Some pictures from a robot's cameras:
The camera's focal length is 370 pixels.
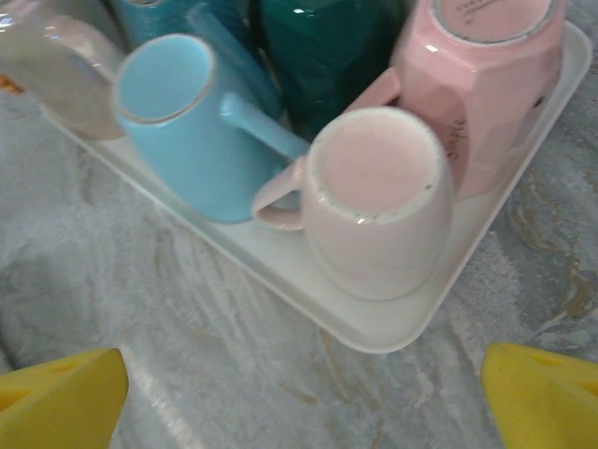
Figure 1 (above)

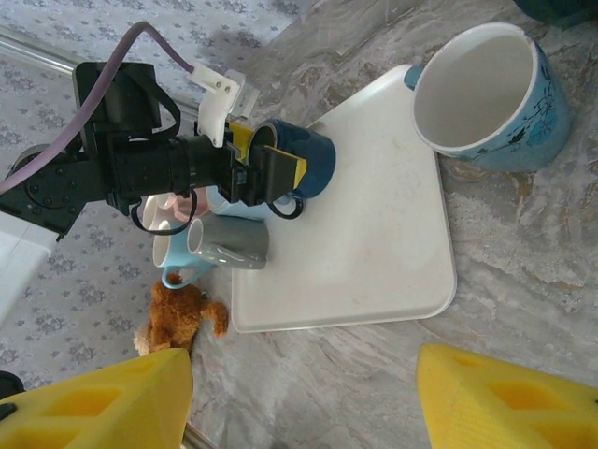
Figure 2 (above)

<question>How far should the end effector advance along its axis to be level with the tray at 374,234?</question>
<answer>Approx. 29 cm.</answer>
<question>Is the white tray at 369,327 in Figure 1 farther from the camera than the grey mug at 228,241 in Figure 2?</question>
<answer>No.</answer>
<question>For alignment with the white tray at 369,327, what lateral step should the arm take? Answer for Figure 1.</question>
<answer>4 cm right.</answer>
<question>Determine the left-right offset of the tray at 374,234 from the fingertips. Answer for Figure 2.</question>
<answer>8 cm right.</answer>
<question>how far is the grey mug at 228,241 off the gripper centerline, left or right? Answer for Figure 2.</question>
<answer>10 cm left.</answer>
